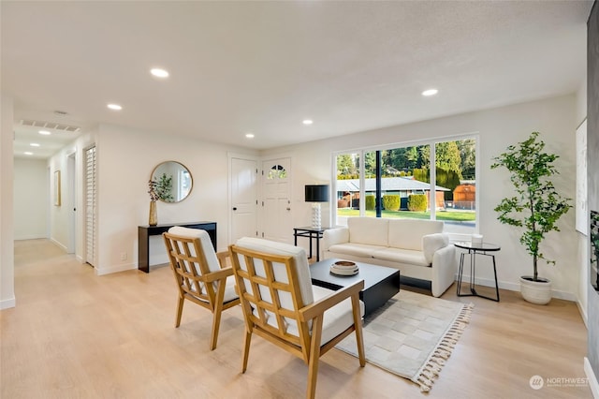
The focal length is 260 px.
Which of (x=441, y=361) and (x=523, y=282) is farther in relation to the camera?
(x=523, y=282)

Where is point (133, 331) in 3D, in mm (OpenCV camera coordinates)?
(-1508, 1194, 2404)

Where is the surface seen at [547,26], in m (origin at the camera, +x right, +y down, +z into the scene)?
(1.70, -1.18, 1.81)

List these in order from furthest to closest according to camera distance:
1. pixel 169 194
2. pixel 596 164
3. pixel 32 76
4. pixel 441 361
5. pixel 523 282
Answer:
1. pixel 169 194
2. pixel 523 282
3. pixel 32 76
4. pixel 441 361
5. pixel 596 164

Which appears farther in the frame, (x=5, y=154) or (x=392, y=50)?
(x=5, y=154)

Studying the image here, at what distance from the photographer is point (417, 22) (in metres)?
1.74

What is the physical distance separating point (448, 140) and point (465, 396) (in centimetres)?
333

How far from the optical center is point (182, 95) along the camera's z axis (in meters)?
2.97

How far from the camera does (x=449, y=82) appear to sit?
2674 mm

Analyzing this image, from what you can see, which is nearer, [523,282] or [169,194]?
[523,282]

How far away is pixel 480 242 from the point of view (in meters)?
3.19

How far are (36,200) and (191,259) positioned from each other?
8.51 meters

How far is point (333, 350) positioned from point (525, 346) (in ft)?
5.09

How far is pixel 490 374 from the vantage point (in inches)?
71.3

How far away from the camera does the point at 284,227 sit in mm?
5949

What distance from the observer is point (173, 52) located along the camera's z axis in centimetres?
210

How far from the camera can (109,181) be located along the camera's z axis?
4176mm

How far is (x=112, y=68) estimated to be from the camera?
235cm

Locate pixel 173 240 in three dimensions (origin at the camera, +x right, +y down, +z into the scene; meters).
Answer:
(-1.08, 0.35, 2.27)

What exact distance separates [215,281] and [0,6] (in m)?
2.21

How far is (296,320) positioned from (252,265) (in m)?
0.41

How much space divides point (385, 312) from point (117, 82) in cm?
357

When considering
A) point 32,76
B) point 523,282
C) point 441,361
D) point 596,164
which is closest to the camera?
point 596,164
